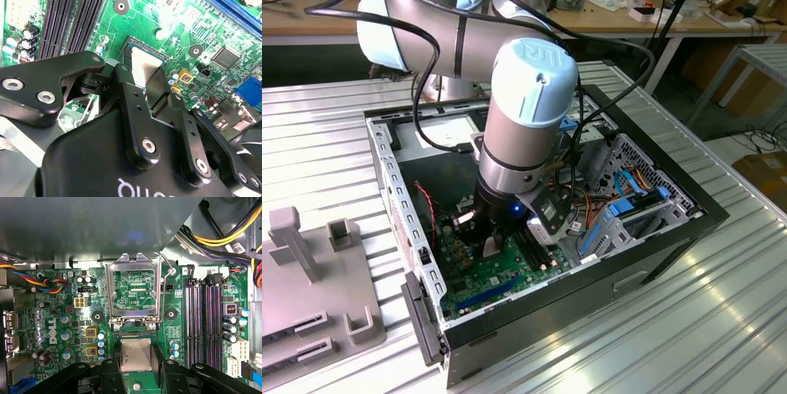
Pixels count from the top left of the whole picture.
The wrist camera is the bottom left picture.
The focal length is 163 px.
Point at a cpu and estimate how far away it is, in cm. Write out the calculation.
Pixel: (135, 354)
Opposite edges: (135, 339), (136, 371)
Apparent size = sqrt((136 - 135)^2 + (371 - 339)^2) = 32 px
Physical size: about 3.2 cm
Depth = focal length * physical size / apparent size = 163 * 3.2 / 32 = 16.3 cm
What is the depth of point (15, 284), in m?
0.146
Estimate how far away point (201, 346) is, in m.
0.165
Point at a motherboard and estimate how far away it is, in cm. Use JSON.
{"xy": [53, 320], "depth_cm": 16.5}
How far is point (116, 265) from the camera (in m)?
0.139
